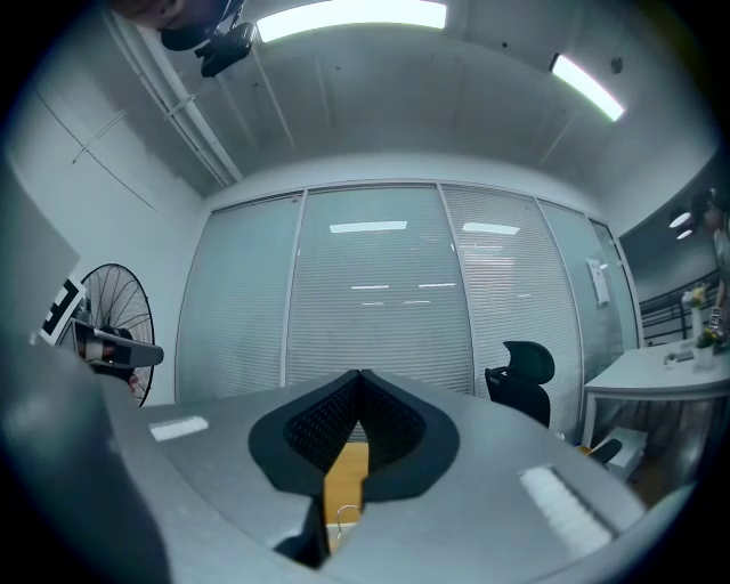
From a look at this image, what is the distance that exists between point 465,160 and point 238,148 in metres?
2.526

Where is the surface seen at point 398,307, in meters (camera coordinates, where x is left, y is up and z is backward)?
(-0.193, -0.103, -0.940)

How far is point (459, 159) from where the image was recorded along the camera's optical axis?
131.6 centimetres

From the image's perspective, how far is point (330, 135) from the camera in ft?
4.980

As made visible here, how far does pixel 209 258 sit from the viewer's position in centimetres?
116.5

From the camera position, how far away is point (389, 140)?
1429 millimetres

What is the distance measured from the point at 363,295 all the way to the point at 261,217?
3.539 ft

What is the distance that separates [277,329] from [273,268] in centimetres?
40.9

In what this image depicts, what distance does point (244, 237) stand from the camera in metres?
1.189

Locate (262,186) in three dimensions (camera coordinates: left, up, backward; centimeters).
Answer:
(95.4, 97.1, -135.9)

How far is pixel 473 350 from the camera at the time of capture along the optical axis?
831mm

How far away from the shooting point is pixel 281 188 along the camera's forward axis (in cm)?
132.1

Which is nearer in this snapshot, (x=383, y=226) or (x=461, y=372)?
(x=461, y=372)

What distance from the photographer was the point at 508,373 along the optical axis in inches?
21.33

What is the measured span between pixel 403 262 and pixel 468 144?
1736 millimetres

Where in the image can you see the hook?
(338, 516)

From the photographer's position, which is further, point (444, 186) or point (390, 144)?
point (390, 144)

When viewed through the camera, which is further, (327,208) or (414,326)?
(327,208)
